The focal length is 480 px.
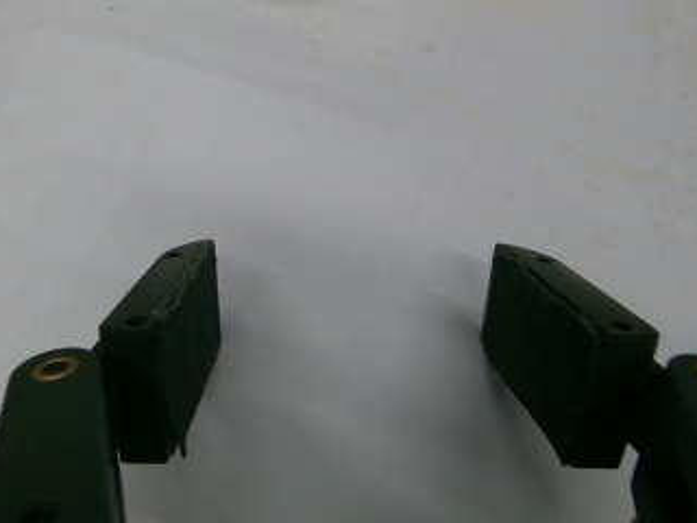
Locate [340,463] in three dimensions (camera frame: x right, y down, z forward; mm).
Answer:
(-2, 40, 94)

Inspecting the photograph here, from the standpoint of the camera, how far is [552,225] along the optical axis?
12.6 centimetres

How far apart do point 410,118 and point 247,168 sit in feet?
0.166

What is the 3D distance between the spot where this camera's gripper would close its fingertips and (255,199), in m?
0.035

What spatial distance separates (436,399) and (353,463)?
0.022 metres

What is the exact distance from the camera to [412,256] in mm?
119

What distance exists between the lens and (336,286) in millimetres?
113

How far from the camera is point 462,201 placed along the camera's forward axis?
0.420ft

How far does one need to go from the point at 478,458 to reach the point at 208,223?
0.082 metres

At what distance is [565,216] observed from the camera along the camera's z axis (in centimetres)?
12.8

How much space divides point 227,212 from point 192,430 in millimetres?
54

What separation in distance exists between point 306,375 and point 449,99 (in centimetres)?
9.5

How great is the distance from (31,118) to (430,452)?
0.459ft

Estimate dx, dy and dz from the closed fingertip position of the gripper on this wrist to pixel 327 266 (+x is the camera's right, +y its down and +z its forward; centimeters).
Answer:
(-0.5, -0.5, 0.3)

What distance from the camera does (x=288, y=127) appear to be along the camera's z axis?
137 mm

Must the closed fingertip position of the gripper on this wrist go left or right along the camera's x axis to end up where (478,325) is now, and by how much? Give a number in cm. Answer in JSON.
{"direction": "right", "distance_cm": 2.9}

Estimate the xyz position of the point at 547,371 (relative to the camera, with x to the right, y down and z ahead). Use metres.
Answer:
(0.031, 0.017, 0.076)

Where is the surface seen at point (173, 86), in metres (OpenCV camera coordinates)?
(-0.054, -0.054, 0.141)

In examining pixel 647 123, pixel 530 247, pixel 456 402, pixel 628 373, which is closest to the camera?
pixel 628 373

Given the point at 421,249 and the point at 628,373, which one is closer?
the point at 628,373

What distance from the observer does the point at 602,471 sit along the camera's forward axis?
0.085m

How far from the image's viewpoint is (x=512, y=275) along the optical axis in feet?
0.282

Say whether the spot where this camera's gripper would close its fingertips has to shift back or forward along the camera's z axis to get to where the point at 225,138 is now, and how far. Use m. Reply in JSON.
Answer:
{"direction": "forward", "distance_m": 0.020}

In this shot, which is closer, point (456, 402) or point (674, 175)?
point (456, 402)

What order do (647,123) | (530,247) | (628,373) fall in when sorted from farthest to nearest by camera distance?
(647,123), (530,247), (628,373)

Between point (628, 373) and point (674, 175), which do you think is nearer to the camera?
point (628, 373)

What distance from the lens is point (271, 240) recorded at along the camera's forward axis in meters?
0.118
